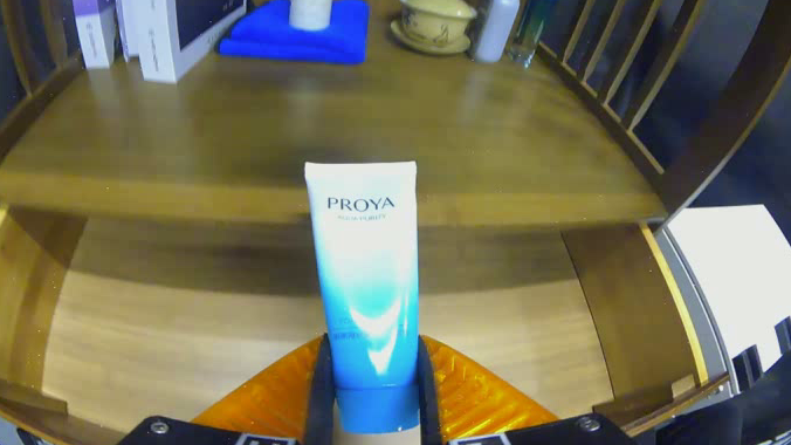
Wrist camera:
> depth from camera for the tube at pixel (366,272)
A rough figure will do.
12 cm
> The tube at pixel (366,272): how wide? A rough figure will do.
3 cm
